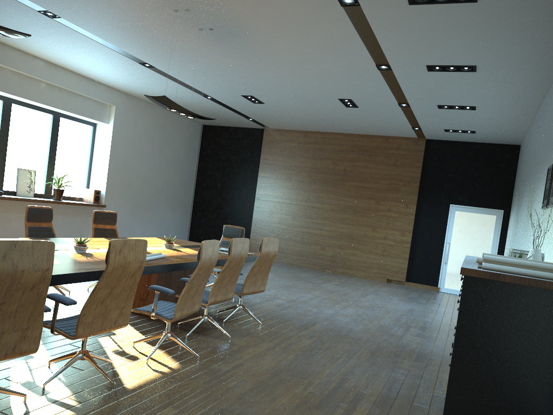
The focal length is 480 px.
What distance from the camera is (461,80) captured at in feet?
23.1

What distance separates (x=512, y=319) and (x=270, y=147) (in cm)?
1060

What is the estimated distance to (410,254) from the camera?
39.6 ft

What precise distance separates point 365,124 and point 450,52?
512 cm

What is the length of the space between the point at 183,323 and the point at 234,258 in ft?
3.40

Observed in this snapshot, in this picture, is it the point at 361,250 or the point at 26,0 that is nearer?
the point at 26,0

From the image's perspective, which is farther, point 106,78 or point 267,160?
point 267,160

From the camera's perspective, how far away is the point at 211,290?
4.97 metres

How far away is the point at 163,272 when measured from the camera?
185 inches

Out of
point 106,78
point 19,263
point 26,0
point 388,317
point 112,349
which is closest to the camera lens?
point 19,263

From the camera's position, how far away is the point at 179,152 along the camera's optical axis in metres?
13.6

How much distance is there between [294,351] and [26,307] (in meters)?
2.95

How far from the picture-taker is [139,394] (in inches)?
139

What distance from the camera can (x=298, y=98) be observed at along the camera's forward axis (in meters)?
9.45

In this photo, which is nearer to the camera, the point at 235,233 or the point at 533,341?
the point at 533,341

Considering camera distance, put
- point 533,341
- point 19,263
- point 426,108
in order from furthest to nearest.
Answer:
point 426,108 → point 533,341 → point 19,263

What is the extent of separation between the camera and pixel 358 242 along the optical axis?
41.0 ft

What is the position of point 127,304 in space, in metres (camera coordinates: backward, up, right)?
(-3.75, -0.59, -1.17)

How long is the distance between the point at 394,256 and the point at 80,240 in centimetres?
882

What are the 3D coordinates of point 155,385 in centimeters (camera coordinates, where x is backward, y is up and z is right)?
(-372, -121, -94)

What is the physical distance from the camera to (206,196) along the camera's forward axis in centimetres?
1437

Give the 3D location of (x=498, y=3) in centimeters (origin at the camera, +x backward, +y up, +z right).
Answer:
(-459, 217, 213)

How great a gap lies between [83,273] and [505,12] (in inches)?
183
